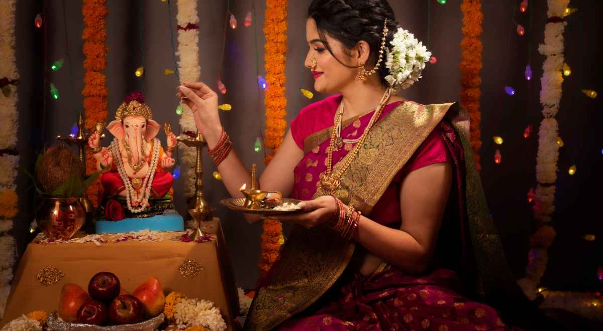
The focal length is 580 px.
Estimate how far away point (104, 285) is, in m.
2.143
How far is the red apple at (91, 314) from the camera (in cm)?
207.0
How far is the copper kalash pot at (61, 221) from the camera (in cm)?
238.9
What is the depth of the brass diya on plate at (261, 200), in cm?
194.6
